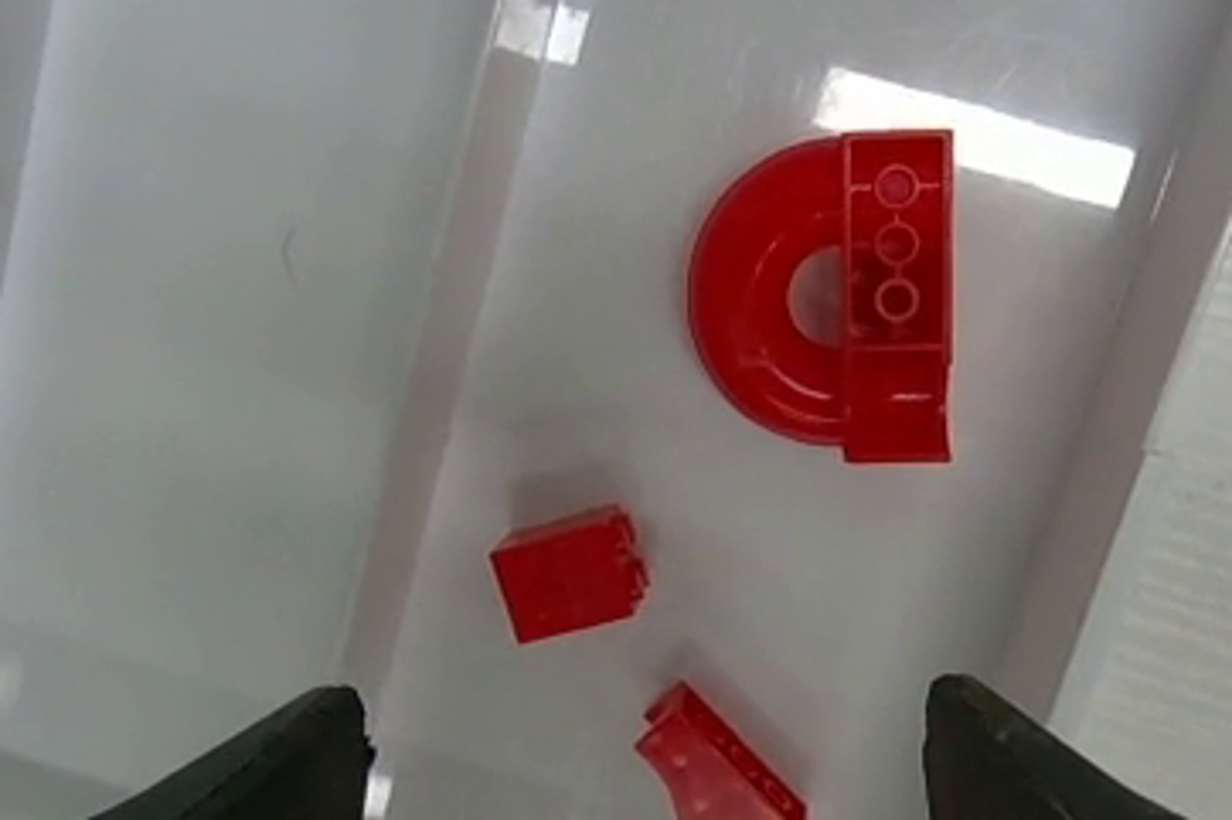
Prompt: Is the small red lego at x=573, y=576 too wide to grasp if the fingers open to 0.9 cm? (yes/no)
Response: Yes

Prompt: From the camera's view, does the small red lego at x=573, y=576 sit to the right or to the left of the white tray at x=348, y=154?
Response: Right

Prompt: To reach the small red lego at x=573, y=576, which vertical direction in the picture must the white tray at x=348, y=154 travel?
Response: Down

